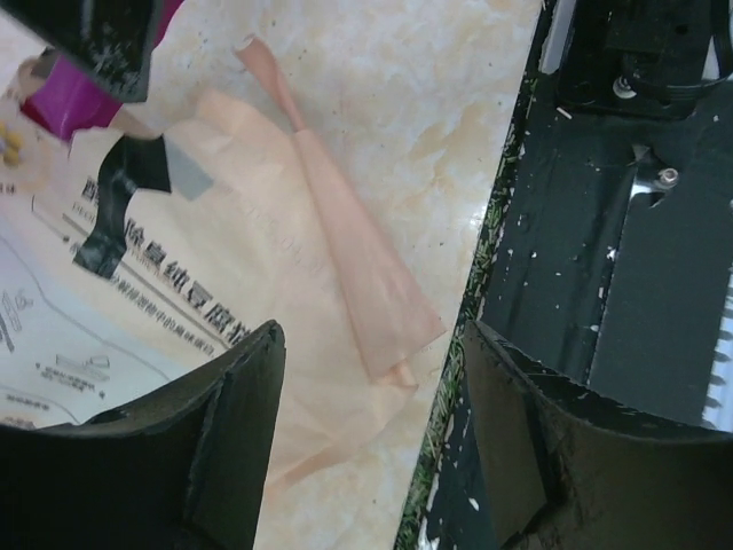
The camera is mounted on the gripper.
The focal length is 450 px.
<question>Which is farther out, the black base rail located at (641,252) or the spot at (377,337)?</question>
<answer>the black base rail located at (641,252)</answer>
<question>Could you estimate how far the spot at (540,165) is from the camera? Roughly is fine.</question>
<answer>248 mm</answer>
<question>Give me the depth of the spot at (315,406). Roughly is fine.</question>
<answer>204 mm</answer>
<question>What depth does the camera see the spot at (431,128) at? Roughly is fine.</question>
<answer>267 mm</answer>
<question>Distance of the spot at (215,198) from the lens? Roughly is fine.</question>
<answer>201 mm</answer>
